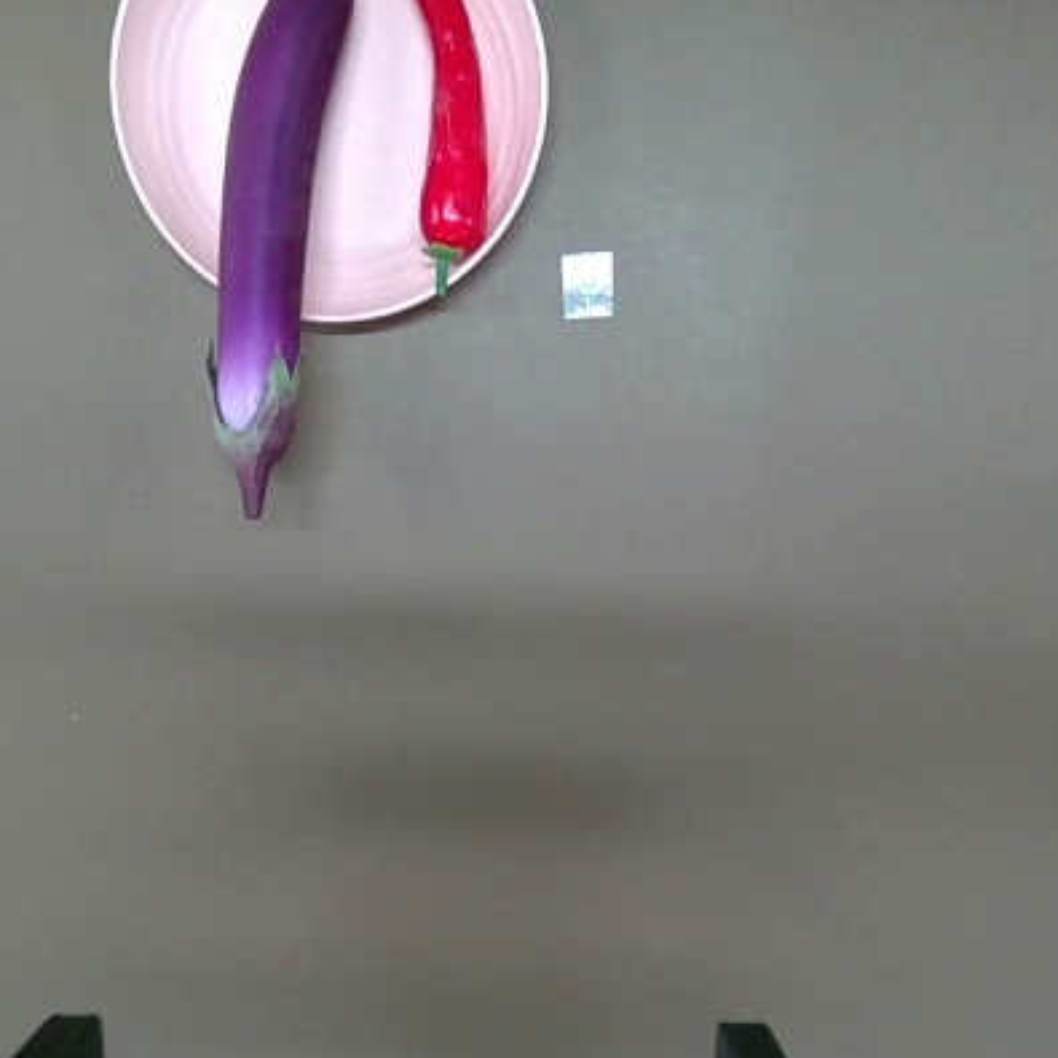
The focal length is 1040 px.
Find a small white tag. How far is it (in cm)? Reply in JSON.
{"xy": [585, 287], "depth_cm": 50.2}
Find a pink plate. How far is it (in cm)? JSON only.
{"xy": [164, 116], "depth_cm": 48.3}
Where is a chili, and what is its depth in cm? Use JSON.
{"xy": [459, 132], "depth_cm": 46.1}
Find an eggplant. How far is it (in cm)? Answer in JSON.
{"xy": [271, 237], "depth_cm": 45.1}
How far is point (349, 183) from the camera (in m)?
0.49
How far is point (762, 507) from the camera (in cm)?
52.1
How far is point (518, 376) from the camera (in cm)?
51.3
